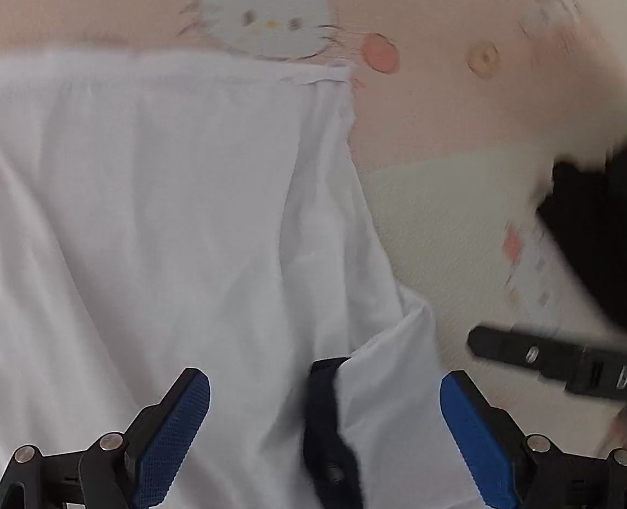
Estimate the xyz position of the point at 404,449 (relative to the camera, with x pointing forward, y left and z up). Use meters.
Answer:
(0.160, -0.050, -0.108)

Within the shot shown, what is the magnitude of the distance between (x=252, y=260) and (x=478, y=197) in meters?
0.271

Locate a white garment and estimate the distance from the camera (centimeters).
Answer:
[164, 245], 19.2 centimeters

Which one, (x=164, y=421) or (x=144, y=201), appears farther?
(x=144, y=201)

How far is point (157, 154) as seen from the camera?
22.0cm

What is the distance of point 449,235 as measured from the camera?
292mm

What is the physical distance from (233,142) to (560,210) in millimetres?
392

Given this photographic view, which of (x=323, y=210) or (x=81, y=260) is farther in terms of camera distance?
(x=323, y=210)

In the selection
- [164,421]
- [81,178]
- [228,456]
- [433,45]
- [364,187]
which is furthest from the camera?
[433,45]

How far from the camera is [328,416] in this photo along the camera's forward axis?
0.152 meters

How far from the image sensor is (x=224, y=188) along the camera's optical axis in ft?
0.739

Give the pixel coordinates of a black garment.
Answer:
[619, 212]

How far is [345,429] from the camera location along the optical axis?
147 mm

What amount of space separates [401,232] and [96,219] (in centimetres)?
23.1

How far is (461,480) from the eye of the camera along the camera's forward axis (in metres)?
0.166

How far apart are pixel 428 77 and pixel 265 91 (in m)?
0.303

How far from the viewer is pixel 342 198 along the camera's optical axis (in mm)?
240

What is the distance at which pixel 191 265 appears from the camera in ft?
0.628

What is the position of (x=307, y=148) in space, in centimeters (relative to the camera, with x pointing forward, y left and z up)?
(25.8, 0.5, 8.4)
